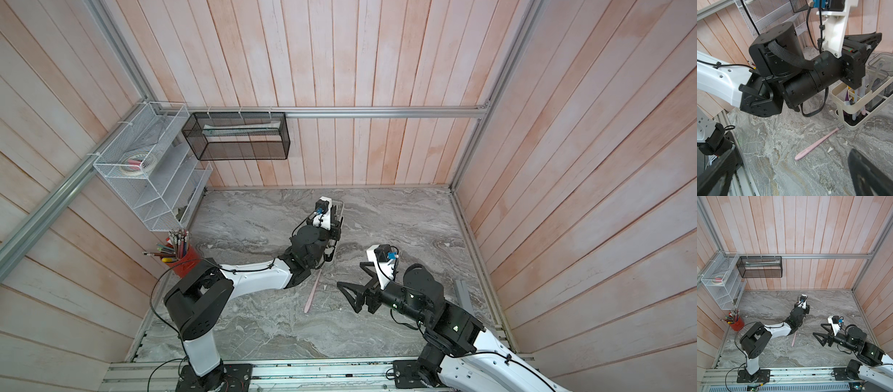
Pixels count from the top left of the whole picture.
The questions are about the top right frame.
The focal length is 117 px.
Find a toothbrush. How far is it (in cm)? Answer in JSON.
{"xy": [816, 143], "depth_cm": 37.6}
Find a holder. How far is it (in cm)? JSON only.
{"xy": [860, 99], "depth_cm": 29.9}
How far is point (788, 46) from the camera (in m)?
0.16
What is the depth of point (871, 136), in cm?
33.7
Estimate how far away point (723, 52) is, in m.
0.65
